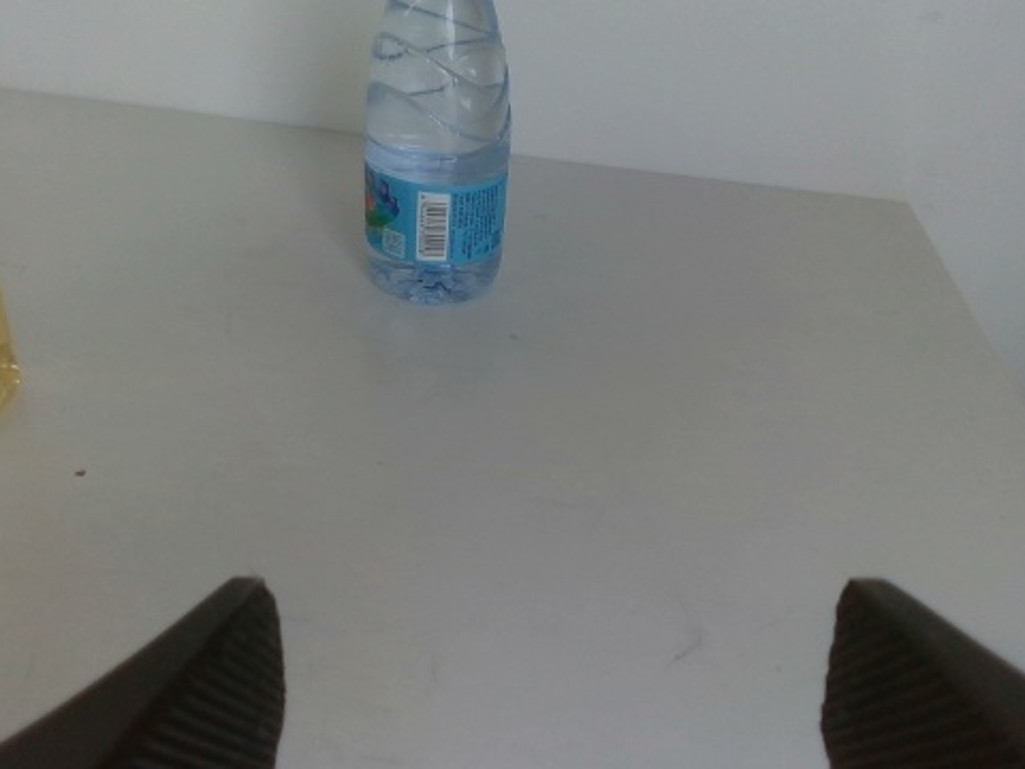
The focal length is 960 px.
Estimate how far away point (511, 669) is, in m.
0.281
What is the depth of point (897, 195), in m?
0.599
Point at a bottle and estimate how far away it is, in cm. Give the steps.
Pixel: (436, 152)
Endpoints: (366, 151), (509, 151)
Apparent size = 509 - 366 = 143 px
Actual size ≈ 6.2 cm
Depth = focal length × actual size / apparent size = 960 × 6.2 / 143 = 41.6 cm
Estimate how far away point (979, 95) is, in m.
0.558
